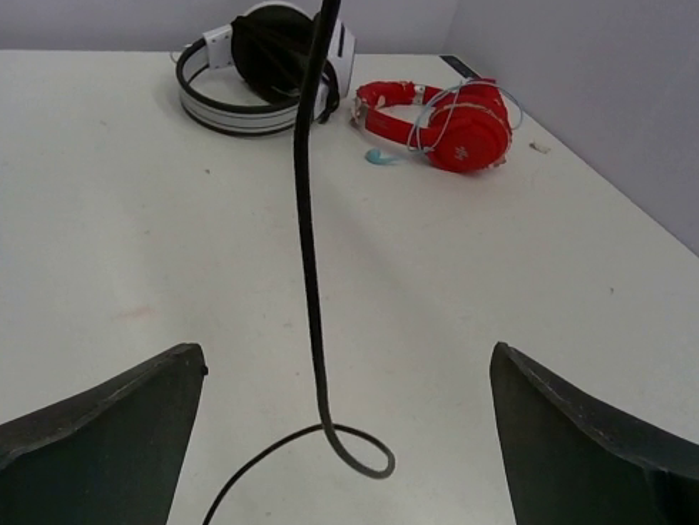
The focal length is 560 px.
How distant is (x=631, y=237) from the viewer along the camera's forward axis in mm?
624

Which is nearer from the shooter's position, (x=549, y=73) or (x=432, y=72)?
(x=549, y=73)

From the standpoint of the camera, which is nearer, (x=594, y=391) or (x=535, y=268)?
(x=594, y=391)

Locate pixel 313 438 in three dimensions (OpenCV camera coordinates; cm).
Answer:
(-2.3, 11.3, 35.2)

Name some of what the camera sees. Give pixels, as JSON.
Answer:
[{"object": "cable", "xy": [310, 247]}]

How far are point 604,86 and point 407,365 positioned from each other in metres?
0.503

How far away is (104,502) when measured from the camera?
0.313 ft

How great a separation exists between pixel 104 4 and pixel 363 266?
45.7 cm

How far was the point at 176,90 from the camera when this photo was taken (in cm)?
63.9

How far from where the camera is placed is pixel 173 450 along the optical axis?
13.0 cm

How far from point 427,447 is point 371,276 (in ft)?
0.538

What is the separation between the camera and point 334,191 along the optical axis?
562 millimetres

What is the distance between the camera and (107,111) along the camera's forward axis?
57.8 centimetres

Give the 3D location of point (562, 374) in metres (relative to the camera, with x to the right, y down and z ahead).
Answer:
(0.173, 0.091, 0.442)

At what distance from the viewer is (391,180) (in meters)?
0.600

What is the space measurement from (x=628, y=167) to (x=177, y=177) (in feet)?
1.754

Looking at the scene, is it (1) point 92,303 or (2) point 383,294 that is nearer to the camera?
(1) point 92,303

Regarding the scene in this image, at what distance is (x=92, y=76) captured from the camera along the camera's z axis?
0.622 metres
